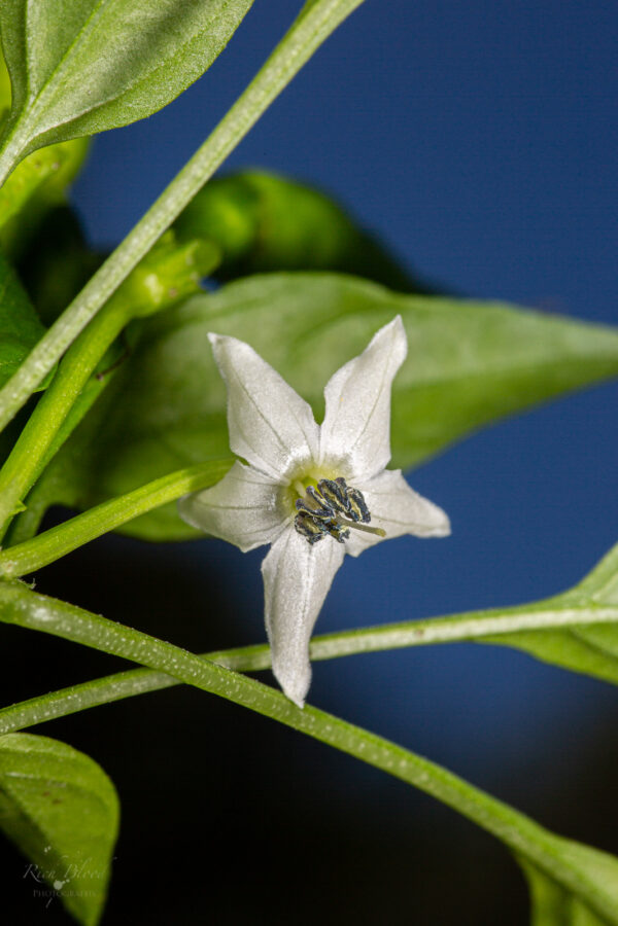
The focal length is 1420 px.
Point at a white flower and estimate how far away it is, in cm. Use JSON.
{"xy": [308, 486], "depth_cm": 9.8}
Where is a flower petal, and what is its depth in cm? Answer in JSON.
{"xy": [297, 604], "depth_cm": 9.5}
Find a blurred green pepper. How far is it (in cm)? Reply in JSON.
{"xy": [285, 230], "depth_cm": 12.6}
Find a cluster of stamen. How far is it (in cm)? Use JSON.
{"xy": [331, 511], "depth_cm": 9.7}
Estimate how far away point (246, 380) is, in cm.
9.2
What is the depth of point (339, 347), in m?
0.118
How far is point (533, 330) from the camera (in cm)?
11.9
